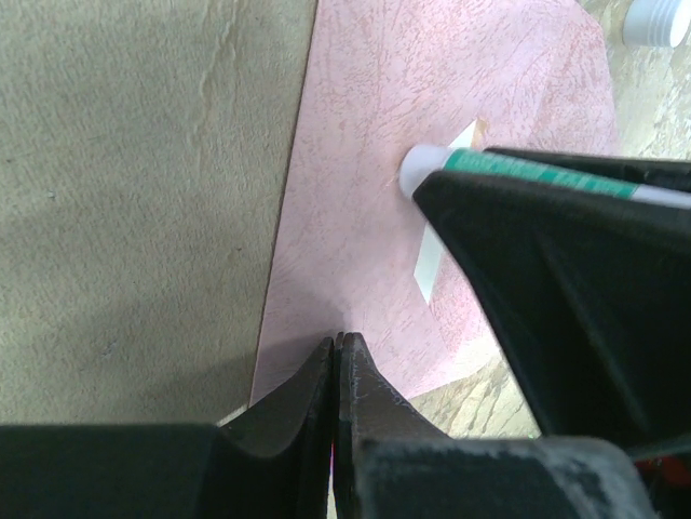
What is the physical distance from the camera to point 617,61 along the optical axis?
0.211 metres

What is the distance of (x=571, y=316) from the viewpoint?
0.342 feet

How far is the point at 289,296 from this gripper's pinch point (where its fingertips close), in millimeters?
26

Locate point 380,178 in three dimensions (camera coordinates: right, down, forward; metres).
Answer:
(0.011, -0.024, 0.139)

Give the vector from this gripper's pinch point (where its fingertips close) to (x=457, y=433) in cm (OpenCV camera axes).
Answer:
(6.2, 6.9, 10.2)

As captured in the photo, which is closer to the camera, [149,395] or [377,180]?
[149,395]

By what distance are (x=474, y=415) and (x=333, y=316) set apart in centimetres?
14.9

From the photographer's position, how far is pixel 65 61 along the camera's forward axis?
0.081 m

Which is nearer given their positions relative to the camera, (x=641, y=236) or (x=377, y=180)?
(x=641, y=236)

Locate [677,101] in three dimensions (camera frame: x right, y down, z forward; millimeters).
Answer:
(213, -102, 286)

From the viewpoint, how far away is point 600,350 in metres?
0.098

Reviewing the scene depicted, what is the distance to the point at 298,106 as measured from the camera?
0.113 metres

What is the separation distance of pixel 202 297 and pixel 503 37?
12.4cm

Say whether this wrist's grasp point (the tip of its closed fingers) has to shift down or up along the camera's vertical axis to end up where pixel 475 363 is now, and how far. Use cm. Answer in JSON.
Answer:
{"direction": "down", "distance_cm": 2.6}

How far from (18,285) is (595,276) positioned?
11.5cm

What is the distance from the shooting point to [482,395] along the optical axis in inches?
9.89

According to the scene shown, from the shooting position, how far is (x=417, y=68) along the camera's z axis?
13.2 centimetres

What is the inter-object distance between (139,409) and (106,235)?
0.046m

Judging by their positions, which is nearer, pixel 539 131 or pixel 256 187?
pixel 256 187

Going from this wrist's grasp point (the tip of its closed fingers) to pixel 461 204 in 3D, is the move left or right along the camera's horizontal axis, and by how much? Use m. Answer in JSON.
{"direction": "right", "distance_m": 0.031}

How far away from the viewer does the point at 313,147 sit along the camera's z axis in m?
0.120

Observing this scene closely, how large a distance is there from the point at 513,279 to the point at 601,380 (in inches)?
1.19

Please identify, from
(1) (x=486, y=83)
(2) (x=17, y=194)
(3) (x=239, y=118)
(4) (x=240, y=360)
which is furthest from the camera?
(1) (x=486, y=83)

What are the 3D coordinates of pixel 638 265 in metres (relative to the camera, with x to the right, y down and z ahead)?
(0.058, 0.001, 0.089)

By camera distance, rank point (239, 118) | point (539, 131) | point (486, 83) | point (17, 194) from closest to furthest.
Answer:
point (17, 194) < point (239, 118) < point (486, 83) < point (539, 131)

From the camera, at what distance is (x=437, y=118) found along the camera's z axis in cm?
14.4

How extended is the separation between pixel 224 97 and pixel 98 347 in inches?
2.39
